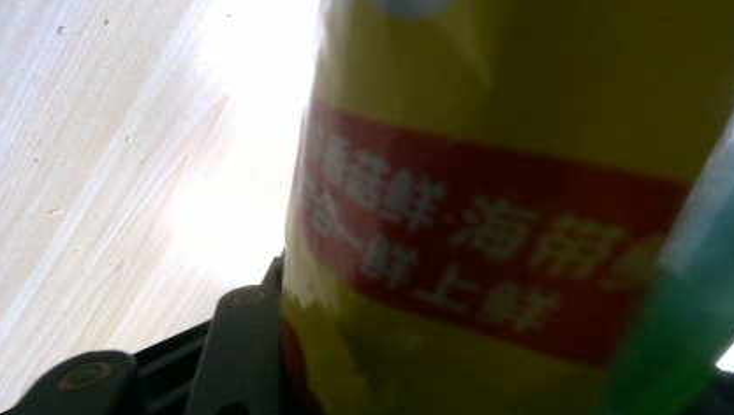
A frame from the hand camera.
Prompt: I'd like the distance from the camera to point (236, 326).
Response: about 7 centimeters

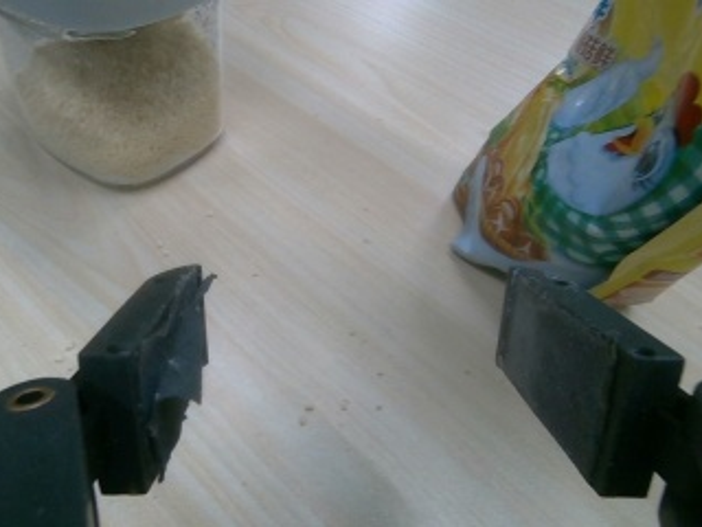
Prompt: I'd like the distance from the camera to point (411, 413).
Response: about 16 centimeters

